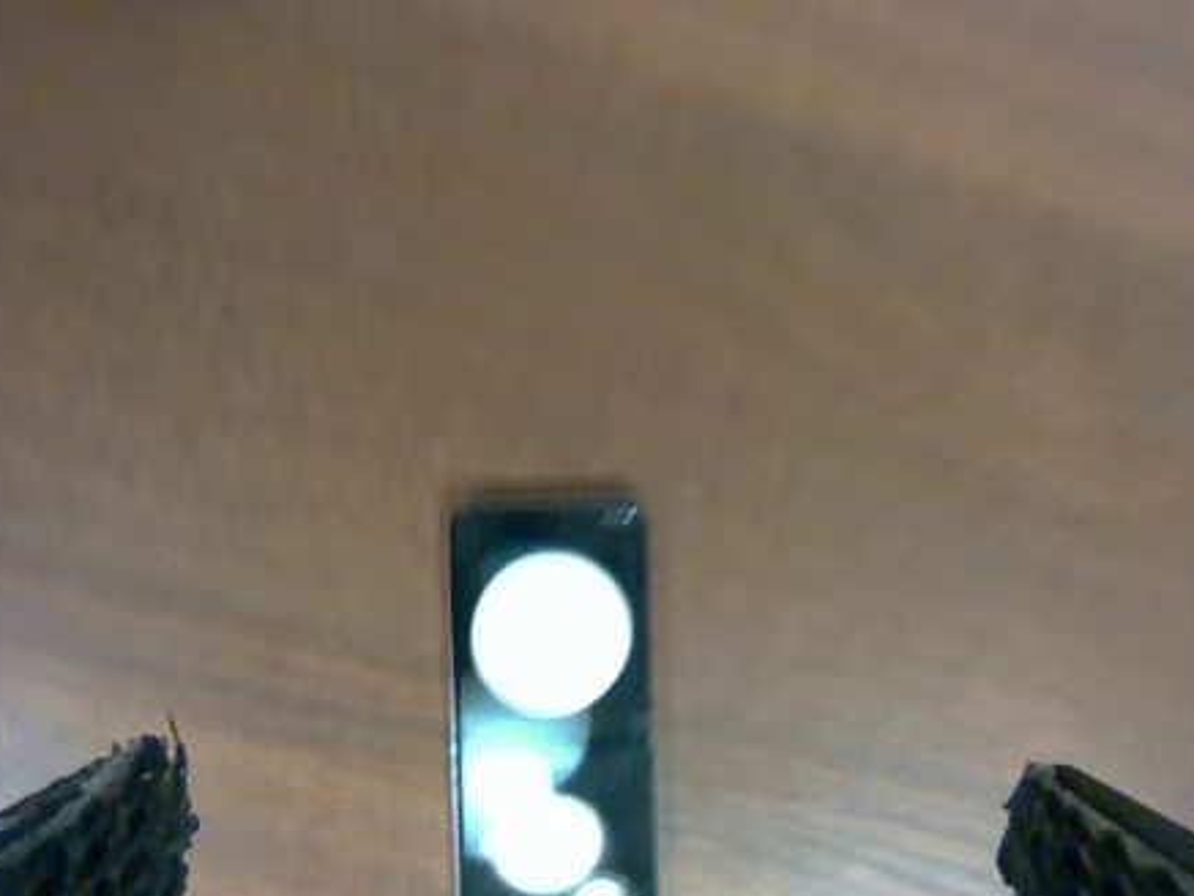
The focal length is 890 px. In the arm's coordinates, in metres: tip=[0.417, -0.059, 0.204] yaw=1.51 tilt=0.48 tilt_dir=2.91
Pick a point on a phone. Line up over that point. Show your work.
Phone: at (550, 616)
Spot straight below the gripper: (557, 597)
Error right in the picture: about -0.003 m
Error up in the picture: about -0.007 m
Picture right, in the arm's axes = (cos(yaw), sin(yaw)) = (cos(1.51), sin(1.51)) = (0.061, 0.998)
Picture up, in the arm's axes = (-sin(yaw), cos(yaw)) = (-0.998, 0.061)
Move = error right * picture right + error up * picture up = -0.003 * (0.061, 0.998) + (-0.007) * (-0.998, 0.061) = (0.007, -0.003) m
Target = tip + move = (0.417, -0.059) + (0.007, -0.003) = (0.424, -0.062) m
Distance to move = sqrt(0.007^2 + (-0.003)^2) = 0.008 m
Lined up before the move (within 0.02 m)? 0.008 < 0.02, so yes
